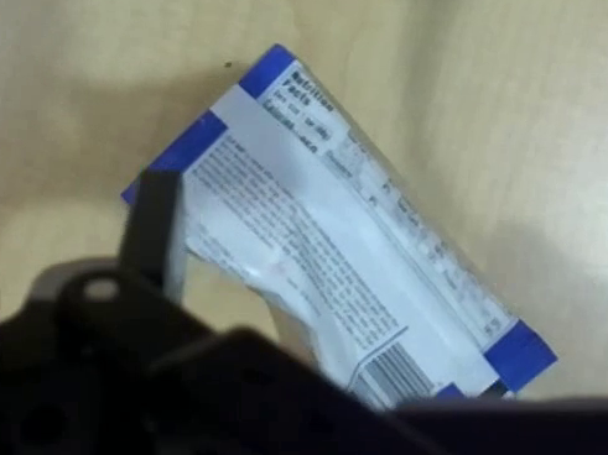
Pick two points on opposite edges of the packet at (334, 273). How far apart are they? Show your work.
Physical span ≈ 5.3 cm
Edges: (288, 313), (413, 205)
Apparent span = √((413 − 288)² + (313 − 205)²) = 165 px
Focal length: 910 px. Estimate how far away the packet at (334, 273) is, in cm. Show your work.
Depth = focal length × physical span ÷ apparent span = 910 × 5.3 ÷ 165 = 29.2 cm
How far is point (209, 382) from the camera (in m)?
0.090
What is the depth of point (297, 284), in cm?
27.7
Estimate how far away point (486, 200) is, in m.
0.304
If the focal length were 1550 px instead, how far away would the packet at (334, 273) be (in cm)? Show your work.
Depth = focal length × physical span ÷ apparent span = 1550 × 5.3 ÷ 165 = 49.8 cm
